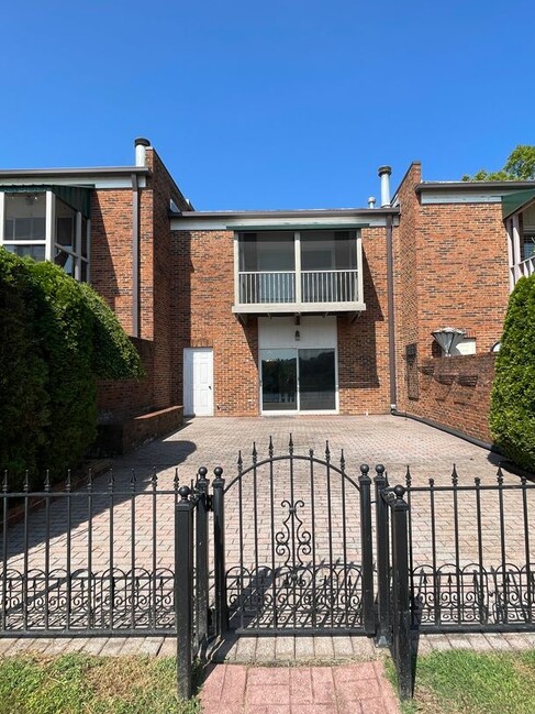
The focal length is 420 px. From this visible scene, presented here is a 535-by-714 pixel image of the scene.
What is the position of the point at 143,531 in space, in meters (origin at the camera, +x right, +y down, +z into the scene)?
(-1.30, 1.83, 4.49)

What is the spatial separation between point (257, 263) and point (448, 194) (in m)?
6.29

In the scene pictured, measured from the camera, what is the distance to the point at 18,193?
11533 millimetres

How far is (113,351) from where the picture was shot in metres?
6.62

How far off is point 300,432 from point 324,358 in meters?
4.29

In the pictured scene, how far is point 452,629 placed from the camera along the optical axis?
2617 millimetres

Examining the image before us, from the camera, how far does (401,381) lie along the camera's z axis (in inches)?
531

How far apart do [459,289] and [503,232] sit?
7.53ft

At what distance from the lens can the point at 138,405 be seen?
1027 centimetres

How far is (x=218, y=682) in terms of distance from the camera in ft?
7.59

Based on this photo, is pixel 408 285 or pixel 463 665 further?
pixel 408 285

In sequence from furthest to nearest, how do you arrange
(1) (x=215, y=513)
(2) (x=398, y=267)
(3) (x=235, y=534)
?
(2) (x=398, y=267)
(3) (x=235, y=534)
(1) (x=215, y=513)

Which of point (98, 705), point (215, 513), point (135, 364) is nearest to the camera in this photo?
point (98, 705)

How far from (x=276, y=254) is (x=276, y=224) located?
4.31 ft

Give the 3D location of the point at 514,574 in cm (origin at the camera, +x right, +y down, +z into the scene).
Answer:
(183, 160, 303)

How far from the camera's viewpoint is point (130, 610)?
9.82 feet

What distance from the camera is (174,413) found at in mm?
11840

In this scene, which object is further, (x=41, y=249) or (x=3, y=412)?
(x=41, y=249)

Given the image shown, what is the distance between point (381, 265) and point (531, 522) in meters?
10.5

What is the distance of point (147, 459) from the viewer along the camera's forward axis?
780 centimetres

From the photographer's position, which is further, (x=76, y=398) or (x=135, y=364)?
(x=135, y=364)

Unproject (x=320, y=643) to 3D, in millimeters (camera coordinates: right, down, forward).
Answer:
(333, 1771, 2611)

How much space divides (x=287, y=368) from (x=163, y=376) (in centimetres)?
401
